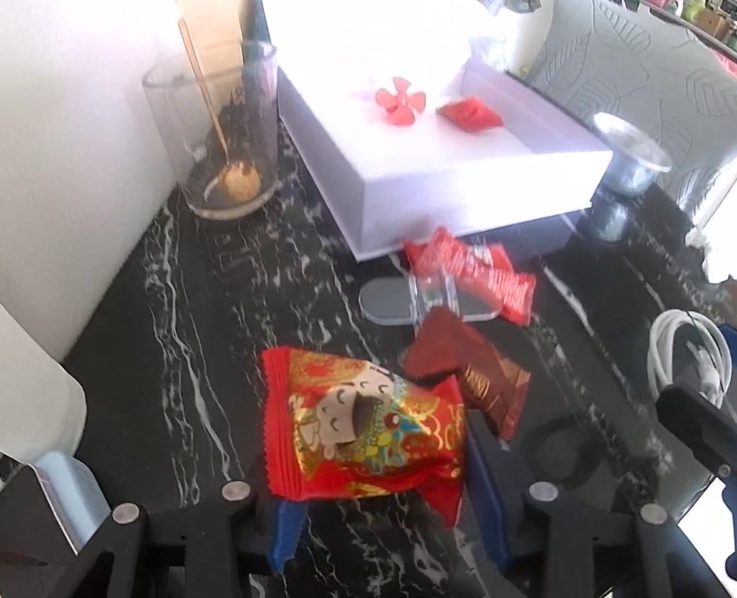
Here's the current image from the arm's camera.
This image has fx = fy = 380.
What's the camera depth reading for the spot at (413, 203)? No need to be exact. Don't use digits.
two hundred eighteen millimetres
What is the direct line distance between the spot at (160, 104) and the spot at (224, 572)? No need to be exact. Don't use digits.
two hundred twenty-two millimetres
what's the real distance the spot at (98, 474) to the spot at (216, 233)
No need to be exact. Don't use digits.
one hundred seventy-two millimetres
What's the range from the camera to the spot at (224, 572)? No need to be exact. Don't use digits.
fifty-two millimetres
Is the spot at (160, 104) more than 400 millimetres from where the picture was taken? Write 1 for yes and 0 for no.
0
